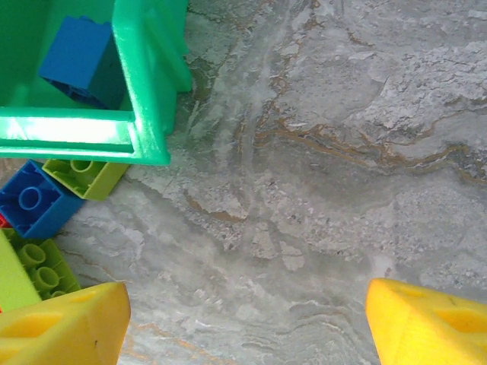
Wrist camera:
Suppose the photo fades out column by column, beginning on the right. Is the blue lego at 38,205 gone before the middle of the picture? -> no
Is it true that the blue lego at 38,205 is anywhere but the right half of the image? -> yes
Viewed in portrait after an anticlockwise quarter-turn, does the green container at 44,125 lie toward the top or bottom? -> bottom
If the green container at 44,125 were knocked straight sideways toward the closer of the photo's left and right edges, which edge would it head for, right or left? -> left
